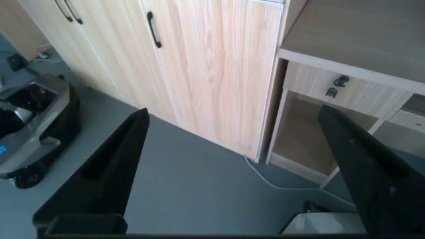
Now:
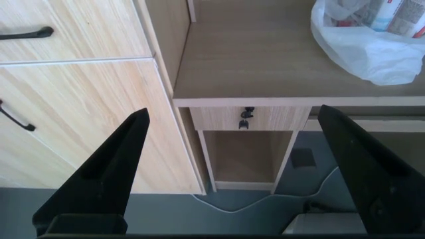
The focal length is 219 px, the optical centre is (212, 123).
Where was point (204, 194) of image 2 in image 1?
[257, 161]
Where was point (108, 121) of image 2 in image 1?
[216, 56]
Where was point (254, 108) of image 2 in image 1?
[349, 79]
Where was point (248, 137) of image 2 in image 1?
[318, 128]
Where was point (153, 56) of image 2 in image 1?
[283, 3]
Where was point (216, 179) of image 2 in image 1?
[273, 150]
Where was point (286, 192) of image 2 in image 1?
[335, 192]
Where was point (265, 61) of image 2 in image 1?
[378, 42]
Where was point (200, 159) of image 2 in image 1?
[269, 123]
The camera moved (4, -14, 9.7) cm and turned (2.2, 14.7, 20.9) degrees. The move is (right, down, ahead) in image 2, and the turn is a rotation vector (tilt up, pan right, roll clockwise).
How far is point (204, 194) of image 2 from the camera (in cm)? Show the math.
Same point in image 1: (257, 161)
Lens distortion: small
Corrected for the turn = (257, 161) rotated by (-2.2, -14.7, -20.9) degrees = (213, 160)
Parallax in y = 160 - 194 = -34 px
Pixels from centre = 160 - 123 = 37 px
Depth = (focal length * move down - pixels from centre * move ahead) / parallax = (219 * (-14) - 37 * 9.7) / (-34) = (-3066 - 358.9) / (-34) = -3424.9 / (-34) = 100.7 cm
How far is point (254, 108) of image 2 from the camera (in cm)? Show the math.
Same point in image 1: (349, 79)
Lens distortion: small
Corrected for the turn = (349, 79) rotated by (-2.2, -14.7, -20.9) degrees = (261, 60)
Parallax in y = 60 - 108 = -48 px
Pixels from centre = 60 - 123 = -63 px
Depth = (focal length * move down - pixels from centre * move ahead) / parallax = (219 * (-14) - (-63) * 9.7) / (-48) = (-3066 - (-611.1)) / (-48) = -2454.9 / (-48) = 51.1 cm
